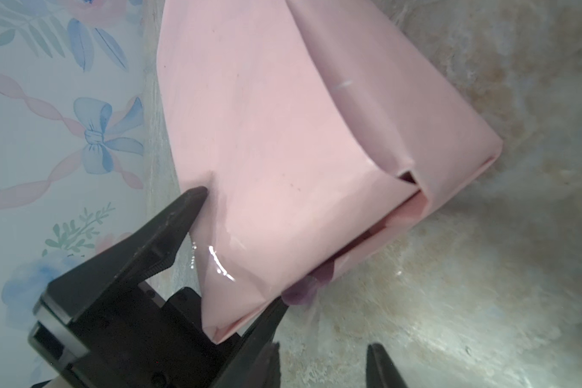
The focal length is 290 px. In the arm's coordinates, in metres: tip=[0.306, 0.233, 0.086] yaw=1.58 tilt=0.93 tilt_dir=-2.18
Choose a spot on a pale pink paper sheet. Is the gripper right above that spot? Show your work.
Pale pink paper sheet: at (312, 111)
Where the gripper would land: (427, 305)
Gap right in the image ≈ 0.011 m, after correcting for the viewing angle (in raw pixels, the point is left of the landing spot)
Gap up in the image ≈ 0.072 m
Image right, in the arm's axes = (cos(yaw), sin(yaw)) = (cos(1.58), sin(1.58)) = (-0.009, 1.000)
Image up, in the arm's axes = (-sin(yaw), cos(yaw)) = (-1.000, -0.009)
Move = gap right * image right + gap up * image up = 0.011 * (-0.009, 1.000) + 0.072 * (-1.000, -0.009) = (-0.072, 0.010) m
Target = tip + move = (0.306, 0.233) + (-0.072, 0.010) = (0.234, 0.243) m
Length of the move = sqrt((-0.072)^2 + 0.010^2) = 0.073 m
Lined up (within 0.02 m)? 0.073 >= 0.02, so no
